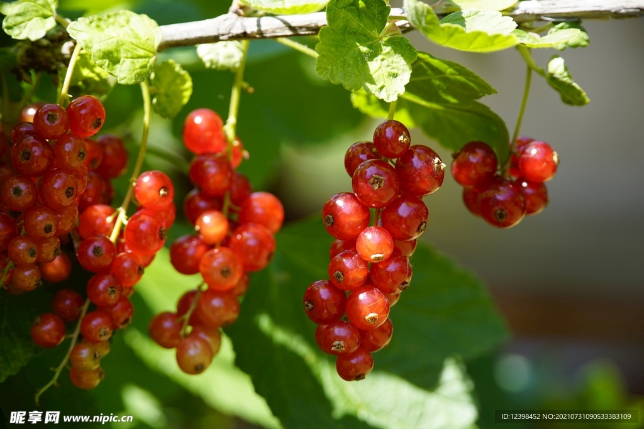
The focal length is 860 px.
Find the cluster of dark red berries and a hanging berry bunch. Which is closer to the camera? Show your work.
Cluster of dark red berries: at (215, 244), depth: about 19.0 cm
Hanging berry bunch: at (371, 247), depth: about 15.8 cm
Comparison: 15.8 < 19.0
Answer: hanging berry bunch
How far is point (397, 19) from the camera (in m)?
0.17
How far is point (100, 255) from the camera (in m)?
0.17
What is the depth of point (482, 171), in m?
0.18
